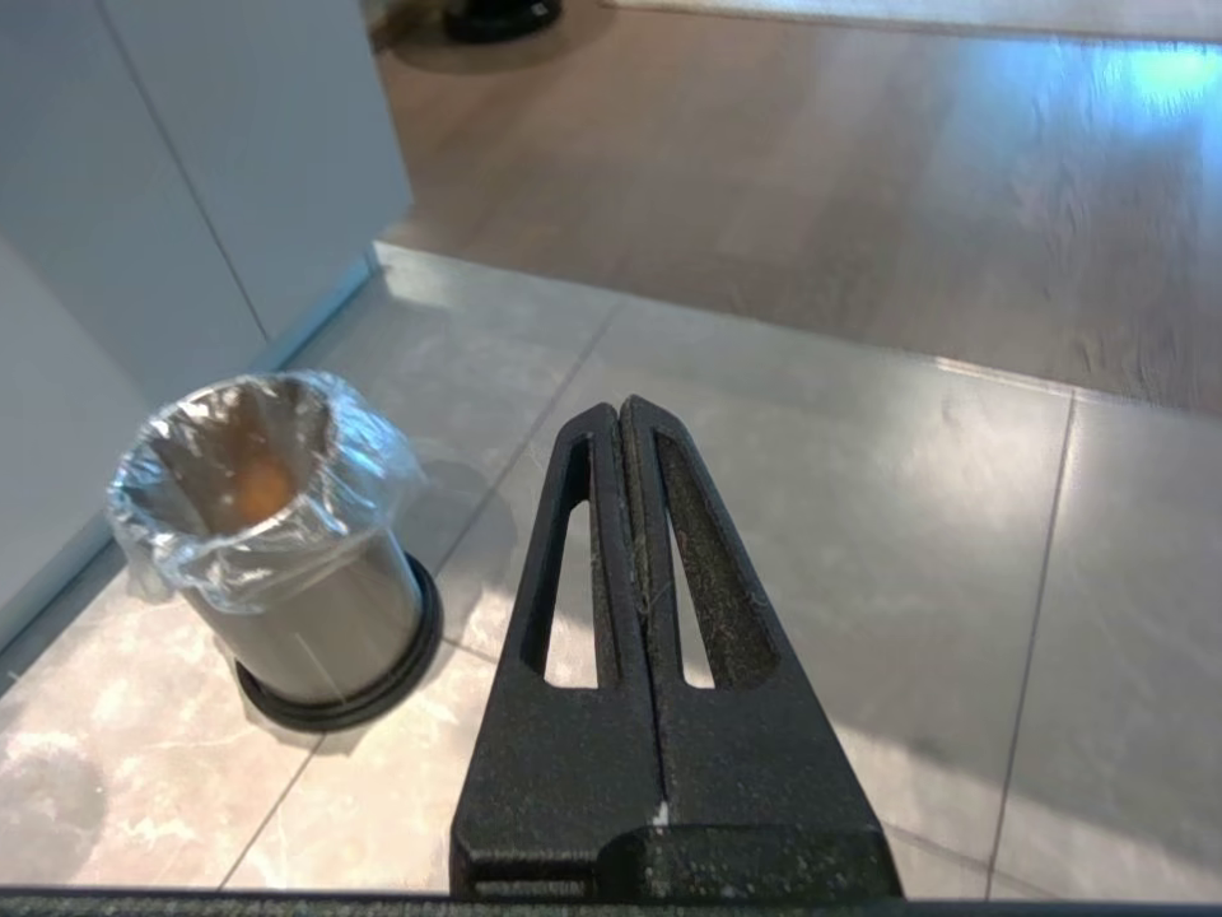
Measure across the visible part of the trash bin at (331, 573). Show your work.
Real span ≈ 35.8 cm
Edges: (168, 406), (425, 669)
Span in the image = √((425 - 168)² + (669 - 406)²) = 368 px
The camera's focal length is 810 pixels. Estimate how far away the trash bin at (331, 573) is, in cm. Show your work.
Depth = focal length × real span / span in the image = 810 × 35.8 / 368 = 78.8 cm
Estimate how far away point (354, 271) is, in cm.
123.7
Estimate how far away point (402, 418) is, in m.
1.084
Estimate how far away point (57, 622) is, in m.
0.947
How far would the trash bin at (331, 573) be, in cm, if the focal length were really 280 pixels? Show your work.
Depth = focal length × real span / span in the image = 280 × 35.8 / 368 = 27.2 cm
